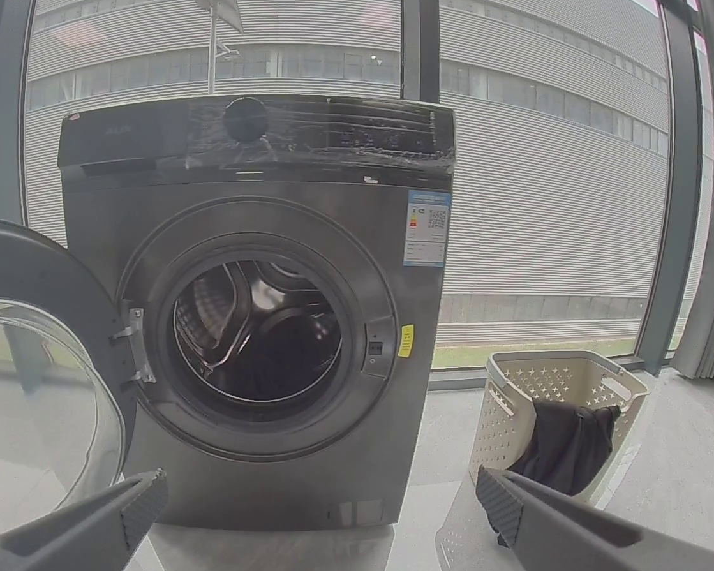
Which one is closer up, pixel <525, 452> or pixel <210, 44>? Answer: pixel <525, 452>
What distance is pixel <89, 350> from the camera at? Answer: about 13.7in
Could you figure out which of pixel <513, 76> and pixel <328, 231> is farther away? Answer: pixel <513, 76>
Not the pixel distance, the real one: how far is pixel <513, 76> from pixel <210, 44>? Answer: about 41.6in
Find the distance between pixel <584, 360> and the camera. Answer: about 33.2in
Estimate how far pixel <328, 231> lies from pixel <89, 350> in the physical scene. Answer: about 14.6in
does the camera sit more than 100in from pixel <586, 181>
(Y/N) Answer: N
